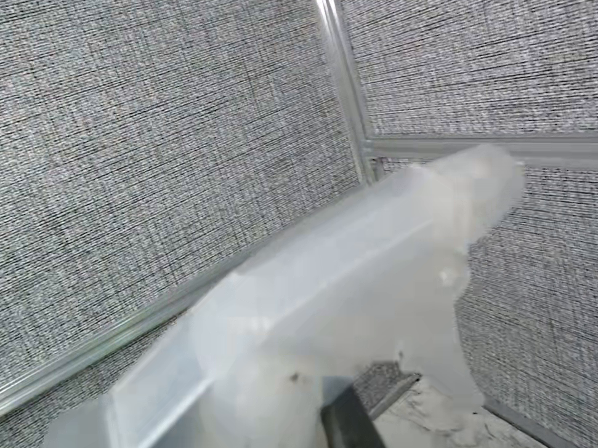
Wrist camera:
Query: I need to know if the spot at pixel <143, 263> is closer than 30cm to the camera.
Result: no
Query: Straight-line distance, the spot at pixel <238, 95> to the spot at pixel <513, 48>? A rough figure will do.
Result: 43cm
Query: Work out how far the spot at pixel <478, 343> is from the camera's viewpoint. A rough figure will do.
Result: 84cm
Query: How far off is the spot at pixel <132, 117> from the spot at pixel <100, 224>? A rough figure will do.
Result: 17cm
